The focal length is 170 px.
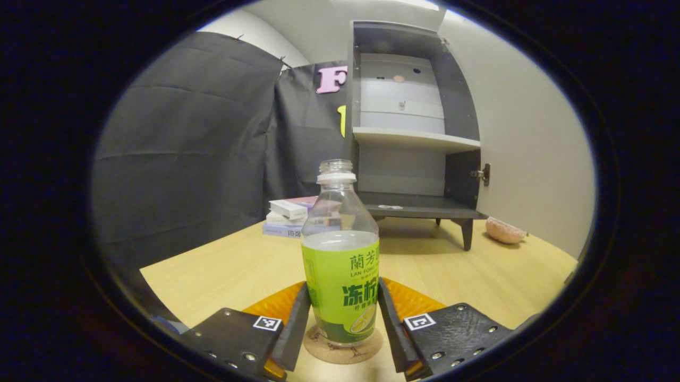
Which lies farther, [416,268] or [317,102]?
[317,102]

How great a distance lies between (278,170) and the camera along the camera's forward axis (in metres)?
1.069

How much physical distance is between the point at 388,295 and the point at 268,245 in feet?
1.409

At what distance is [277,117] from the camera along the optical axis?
104.1 centimetres

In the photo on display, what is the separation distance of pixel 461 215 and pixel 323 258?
1.293 feet

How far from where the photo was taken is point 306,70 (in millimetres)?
1067

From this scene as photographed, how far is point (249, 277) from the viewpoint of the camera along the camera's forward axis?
27.2 cm

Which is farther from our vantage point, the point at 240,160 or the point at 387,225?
the point at 240,160

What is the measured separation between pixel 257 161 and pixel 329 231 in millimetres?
1073

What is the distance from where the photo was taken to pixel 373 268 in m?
0.107

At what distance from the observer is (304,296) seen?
0.108m

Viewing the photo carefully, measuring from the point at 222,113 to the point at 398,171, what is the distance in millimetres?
998

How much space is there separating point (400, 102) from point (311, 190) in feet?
2.444

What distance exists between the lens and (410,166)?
0.609 meters

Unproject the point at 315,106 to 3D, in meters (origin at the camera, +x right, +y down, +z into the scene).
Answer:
(-0.174, -0.686, 1.051)

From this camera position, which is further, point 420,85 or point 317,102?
point 317,102

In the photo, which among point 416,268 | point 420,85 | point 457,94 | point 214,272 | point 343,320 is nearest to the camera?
point 343,320

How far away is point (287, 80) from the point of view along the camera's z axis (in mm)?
1063

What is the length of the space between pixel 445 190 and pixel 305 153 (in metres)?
0.824

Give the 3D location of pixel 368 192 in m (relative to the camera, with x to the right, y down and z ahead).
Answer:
(0.107, 0.002, 0.626)

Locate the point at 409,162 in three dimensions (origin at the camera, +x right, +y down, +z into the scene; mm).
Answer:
(268, -130, 607)

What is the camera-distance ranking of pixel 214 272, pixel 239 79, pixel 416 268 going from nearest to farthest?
pixel 214 272 < pixel 416 268 < pixel 239 79

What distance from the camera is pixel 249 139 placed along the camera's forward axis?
3.041ft
